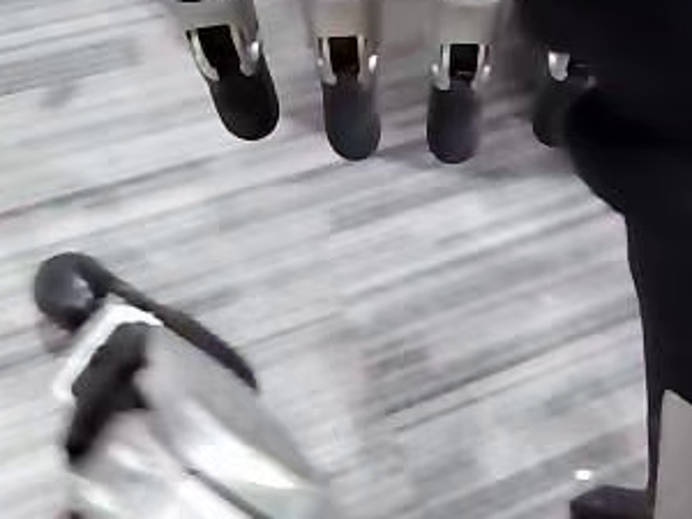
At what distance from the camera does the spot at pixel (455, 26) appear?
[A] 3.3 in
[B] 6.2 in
[B] 6.2 in

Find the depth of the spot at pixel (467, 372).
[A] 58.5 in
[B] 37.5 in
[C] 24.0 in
[C] 24.0 in

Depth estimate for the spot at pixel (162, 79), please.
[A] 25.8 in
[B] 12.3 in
[A] 25.8 in

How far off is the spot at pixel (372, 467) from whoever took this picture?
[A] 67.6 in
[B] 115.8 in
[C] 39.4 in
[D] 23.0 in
[D] 23.0 in

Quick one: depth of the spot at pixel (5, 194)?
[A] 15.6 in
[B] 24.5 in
[B] 24.5 in

